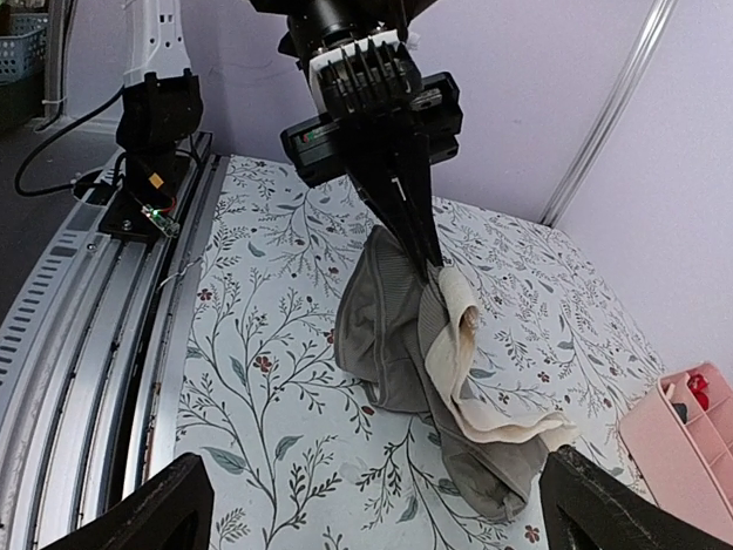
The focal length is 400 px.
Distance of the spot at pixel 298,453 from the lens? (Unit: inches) Approximately 10.7 in.
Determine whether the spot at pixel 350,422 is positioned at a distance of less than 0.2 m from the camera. no
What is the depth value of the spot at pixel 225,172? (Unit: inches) 21.2 in, roughly.
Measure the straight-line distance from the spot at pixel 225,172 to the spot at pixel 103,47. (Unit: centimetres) Approximately 31.2 cm.
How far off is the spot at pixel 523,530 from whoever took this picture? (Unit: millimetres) I'd say 267 mm.
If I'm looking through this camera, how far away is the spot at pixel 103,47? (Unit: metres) 0.468 m.
